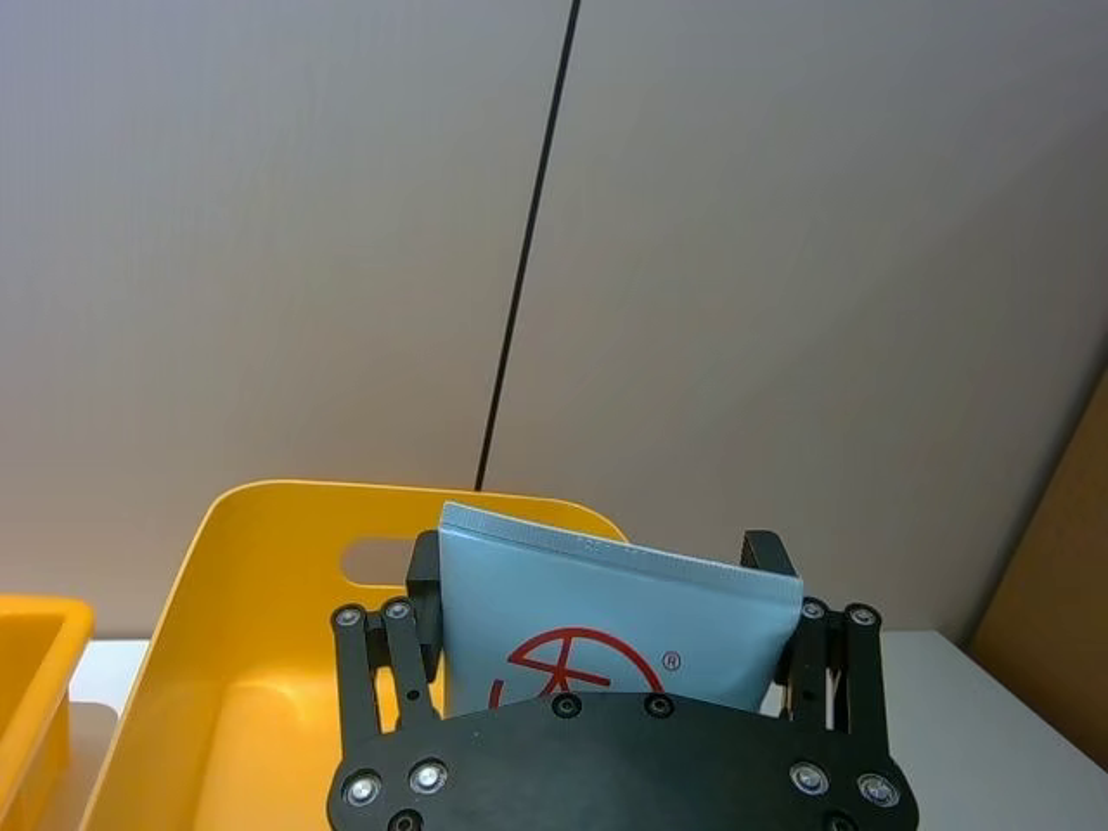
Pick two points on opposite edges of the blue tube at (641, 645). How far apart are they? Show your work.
True size ≈ 8.0 cm
Edges: (412, 601), (774, 672)
Size in pixels = √((774 - 412)² + (672 - 601)²) = 369 px
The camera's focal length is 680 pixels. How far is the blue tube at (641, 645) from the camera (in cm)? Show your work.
Depth = focal length · true size / size in pixels = 680 · 8.0 / 369 = 14.7 cm
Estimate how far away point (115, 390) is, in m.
0.33
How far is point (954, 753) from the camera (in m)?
0.44
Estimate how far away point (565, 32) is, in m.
0.32
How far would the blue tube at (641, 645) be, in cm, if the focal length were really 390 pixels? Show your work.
Depth = focal length · true size / size in pixels = 390 · 8.0 / 369 = 8.5 cm
